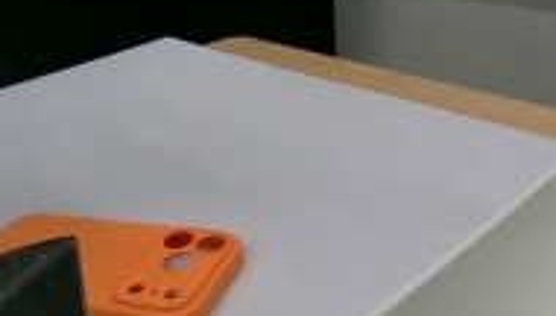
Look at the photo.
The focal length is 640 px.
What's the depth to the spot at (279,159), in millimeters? 456 millimeters.
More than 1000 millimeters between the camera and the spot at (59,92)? No.
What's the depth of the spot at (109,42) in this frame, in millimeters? 1393 millimeters.
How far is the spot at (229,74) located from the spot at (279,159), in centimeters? 20.1 centimeters.
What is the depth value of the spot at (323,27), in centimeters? 181.4 centimeters.
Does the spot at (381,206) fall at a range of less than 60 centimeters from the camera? Yes.
